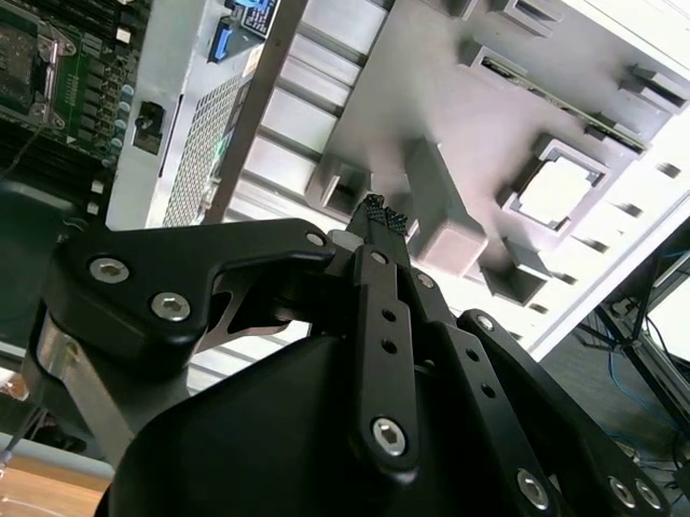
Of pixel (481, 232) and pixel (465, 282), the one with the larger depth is pixel (465, 282).
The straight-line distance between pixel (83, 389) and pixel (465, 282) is 36 centimeters.
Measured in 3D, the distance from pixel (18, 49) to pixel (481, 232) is 32 centimeters.
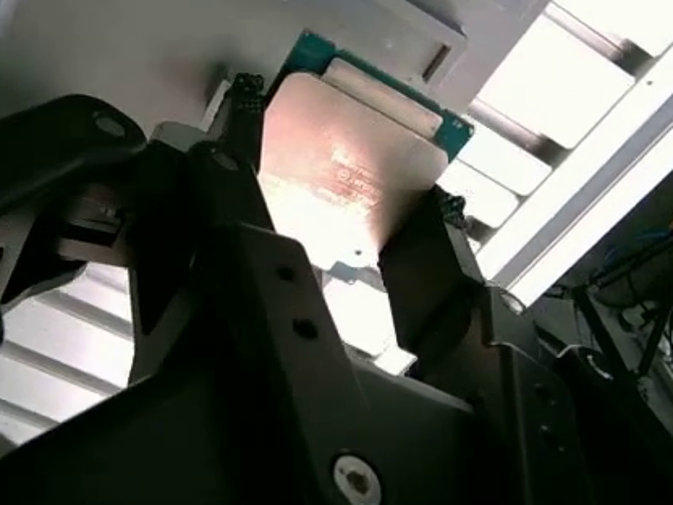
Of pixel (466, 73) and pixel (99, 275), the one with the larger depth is pixel (99, 275).
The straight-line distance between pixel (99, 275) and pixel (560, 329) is 114 centimeters.
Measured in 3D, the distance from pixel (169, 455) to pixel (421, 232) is 9 centimeters.
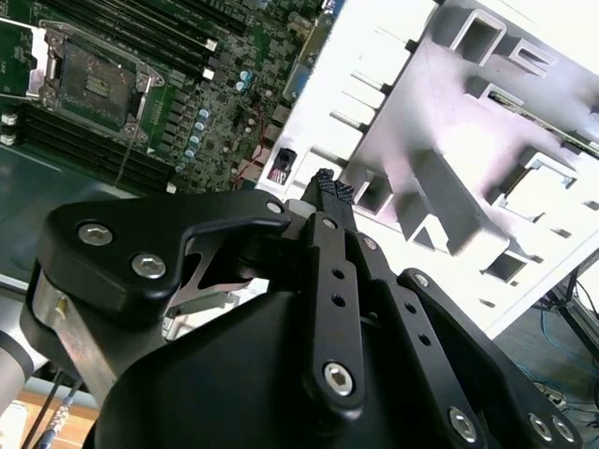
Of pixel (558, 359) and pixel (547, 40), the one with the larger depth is pixel (558, 359).
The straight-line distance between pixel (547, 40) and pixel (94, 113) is 39 centimeters.
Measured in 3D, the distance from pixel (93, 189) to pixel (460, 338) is 36 centimeters.
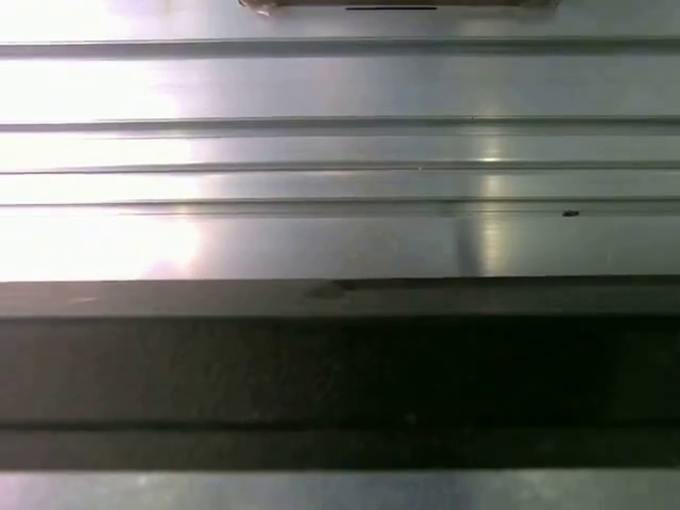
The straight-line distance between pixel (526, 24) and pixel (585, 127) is 6 centimeters.
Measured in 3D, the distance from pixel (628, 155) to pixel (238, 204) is 20 centimeters.
